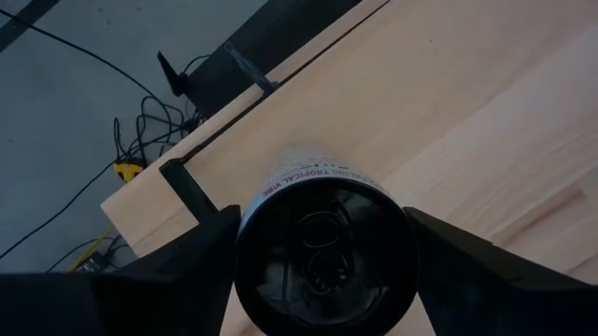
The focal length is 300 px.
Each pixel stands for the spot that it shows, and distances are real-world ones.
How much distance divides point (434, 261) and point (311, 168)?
0.148 feet

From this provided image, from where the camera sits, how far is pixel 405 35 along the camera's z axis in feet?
0.739

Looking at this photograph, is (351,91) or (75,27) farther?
(75,27)

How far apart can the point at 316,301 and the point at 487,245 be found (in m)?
0.050

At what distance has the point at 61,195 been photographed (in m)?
1.286

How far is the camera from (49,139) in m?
1.261

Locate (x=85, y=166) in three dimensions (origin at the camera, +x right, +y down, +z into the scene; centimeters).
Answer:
(-91.2, -1.9, 126.9)

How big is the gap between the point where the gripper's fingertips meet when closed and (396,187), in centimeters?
14.3

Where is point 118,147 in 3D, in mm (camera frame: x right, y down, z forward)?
(-764, -97, 1255)

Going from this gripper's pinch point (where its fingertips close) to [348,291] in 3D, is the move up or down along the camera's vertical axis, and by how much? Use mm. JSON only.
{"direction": "down", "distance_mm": 18}

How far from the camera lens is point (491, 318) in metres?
0.064

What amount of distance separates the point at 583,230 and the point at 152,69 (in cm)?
135.8

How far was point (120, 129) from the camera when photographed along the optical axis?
1.247 metres

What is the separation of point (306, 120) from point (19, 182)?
5.275 ft

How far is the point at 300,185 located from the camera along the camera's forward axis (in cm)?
8.7

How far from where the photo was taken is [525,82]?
22.5cm

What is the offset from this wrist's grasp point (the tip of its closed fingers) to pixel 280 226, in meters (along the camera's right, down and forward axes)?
(-0.016, -0.003, -0.019)

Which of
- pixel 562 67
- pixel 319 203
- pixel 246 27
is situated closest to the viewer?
pixel 319 203

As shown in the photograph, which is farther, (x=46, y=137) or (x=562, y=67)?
(x=46, y=137)

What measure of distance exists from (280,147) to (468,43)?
0.162 metres

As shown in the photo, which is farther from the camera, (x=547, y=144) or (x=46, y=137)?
(x=46, y=137)

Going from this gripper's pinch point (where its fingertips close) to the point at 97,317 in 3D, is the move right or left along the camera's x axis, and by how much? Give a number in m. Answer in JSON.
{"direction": "left", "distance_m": 0.036}

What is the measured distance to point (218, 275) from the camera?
0.080 metres

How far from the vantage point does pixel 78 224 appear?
4.255 ft

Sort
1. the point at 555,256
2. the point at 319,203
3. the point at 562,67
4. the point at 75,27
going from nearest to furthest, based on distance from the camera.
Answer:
the point at 319,203
the point at 562,67
the point at 555,256
the point at 75,27

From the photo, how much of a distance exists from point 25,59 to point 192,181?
1514 mm

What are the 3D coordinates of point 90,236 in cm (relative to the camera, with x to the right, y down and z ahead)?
(-91.6, 28.5, 130.1)
